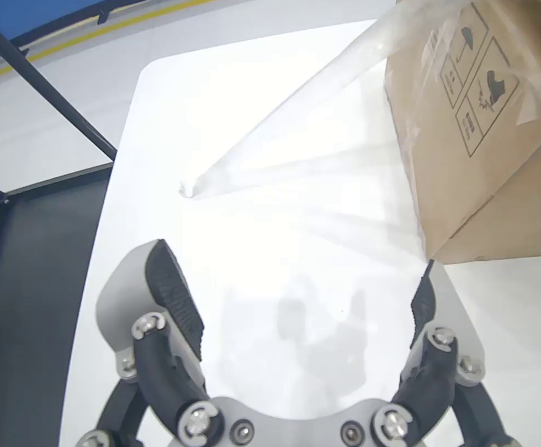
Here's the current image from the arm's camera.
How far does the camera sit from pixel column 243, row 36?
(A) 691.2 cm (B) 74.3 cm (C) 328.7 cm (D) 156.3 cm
(D) 156.3 cm
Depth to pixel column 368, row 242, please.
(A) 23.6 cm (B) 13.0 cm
(A) 23.6 cm
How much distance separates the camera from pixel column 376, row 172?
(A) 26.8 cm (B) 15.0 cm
(A) 26.8 cm
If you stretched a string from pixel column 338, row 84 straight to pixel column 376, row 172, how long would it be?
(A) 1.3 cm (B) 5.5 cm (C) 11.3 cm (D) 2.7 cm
(C) 11.3 cm
